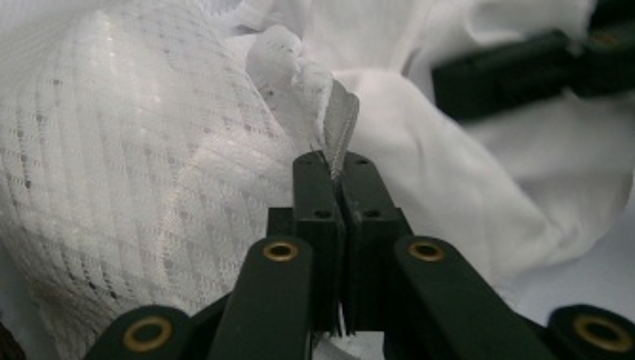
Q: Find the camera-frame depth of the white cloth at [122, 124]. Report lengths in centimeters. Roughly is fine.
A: around 14 cm
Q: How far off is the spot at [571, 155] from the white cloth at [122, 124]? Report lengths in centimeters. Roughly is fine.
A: around 16 cm
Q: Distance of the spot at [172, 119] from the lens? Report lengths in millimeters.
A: around 144 mm
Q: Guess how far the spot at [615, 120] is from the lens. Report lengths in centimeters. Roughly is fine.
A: around 15 cm
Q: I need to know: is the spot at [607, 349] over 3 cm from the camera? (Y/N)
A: Y
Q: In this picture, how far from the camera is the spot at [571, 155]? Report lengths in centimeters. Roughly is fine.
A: around 15 cm
